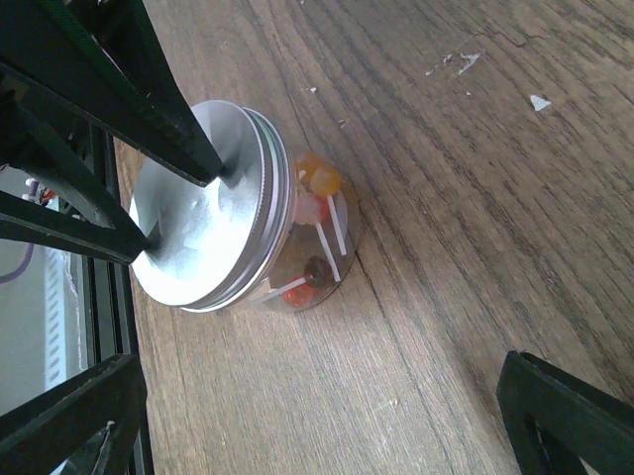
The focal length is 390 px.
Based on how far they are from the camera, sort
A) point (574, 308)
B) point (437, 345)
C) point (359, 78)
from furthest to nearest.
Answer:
point (359, 78) → point (437, 345) → point (574, 308)

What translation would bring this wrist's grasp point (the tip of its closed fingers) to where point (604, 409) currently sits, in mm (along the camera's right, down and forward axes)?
(47, -6, -31)

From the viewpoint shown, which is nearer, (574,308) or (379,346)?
(574,308)

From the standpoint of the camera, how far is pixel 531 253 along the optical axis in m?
0.13

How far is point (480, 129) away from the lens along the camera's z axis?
155 millimetres

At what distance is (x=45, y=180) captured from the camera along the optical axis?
0.501 feet

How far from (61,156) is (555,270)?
0.19 meters

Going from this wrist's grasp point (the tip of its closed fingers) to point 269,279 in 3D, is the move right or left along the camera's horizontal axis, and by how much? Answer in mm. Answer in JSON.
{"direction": "left", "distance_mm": 18}

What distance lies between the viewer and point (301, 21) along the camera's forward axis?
0.24m

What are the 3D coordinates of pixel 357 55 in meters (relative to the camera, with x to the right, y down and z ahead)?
(0.022, -0.096, 0.203)

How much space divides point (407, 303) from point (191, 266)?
0.09m

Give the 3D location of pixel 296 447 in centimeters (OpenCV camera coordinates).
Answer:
(-0.8, 9.5, 17.4)

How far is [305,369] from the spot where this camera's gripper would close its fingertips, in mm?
89

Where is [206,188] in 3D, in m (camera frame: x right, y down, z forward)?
(-0.040, -0.018, 0.142)

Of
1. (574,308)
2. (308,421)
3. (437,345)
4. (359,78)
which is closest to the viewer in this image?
(574,308)

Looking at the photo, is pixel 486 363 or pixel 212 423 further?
pixel 212 423

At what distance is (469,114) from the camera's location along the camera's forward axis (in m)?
0.16

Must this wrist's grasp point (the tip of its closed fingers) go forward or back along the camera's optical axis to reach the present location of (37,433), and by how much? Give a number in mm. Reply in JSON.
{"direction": "back", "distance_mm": 34}

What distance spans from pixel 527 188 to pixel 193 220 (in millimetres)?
123

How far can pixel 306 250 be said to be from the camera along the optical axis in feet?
0.49

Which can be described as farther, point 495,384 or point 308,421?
point 308,421

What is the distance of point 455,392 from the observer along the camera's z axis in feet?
0.46

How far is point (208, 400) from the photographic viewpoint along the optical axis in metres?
0.21

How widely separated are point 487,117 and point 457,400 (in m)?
0.11

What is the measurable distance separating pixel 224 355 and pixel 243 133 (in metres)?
0.13

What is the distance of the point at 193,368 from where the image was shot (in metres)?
0.23
